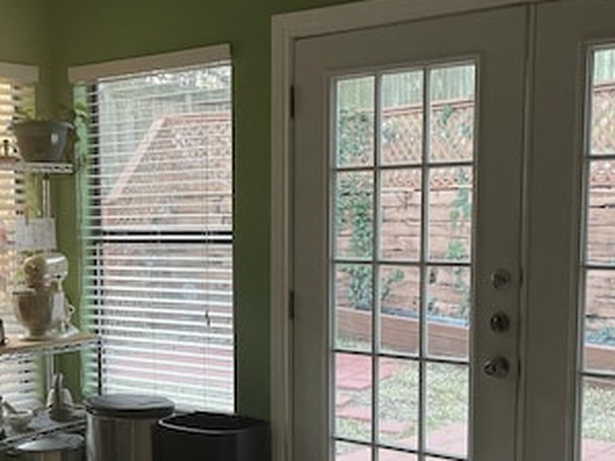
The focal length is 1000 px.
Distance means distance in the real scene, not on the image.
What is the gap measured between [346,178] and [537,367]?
0.94m

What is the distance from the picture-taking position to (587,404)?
123 inches

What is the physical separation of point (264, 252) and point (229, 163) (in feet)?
1.31

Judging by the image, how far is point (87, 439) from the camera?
12.7ft

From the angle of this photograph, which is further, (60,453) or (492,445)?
(60,453)

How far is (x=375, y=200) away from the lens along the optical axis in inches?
139

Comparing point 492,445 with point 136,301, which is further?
point 136,301

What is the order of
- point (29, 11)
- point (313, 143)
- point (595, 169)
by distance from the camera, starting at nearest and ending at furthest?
point (595, 169) < point (313, 143) < point (29, 11)

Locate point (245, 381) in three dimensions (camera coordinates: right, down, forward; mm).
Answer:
(-243, 597, 3900)

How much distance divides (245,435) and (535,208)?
130 centimetres

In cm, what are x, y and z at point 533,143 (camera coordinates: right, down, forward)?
(69, -26, 319)

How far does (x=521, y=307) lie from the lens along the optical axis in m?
3.23

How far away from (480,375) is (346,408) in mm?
557

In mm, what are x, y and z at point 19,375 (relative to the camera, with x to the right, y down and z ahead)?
(-1290, 647, 4344)

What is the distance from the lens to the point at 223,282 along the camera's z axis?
4.01 metres

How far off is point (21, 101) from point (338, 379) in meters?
1.90

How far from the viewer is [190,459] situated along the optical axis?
3.64 metres

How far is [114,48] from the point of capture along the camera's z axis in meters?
4.26

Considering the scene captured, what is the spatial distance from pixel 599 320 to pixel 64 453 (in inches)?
85.8

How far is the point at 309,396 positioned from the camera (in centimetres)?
370

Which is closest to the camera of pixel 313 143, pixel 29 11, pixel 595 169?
pixel 595 169

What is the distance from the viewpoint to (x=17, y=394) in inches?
170

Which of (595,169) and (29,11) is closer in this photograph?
(595,169)
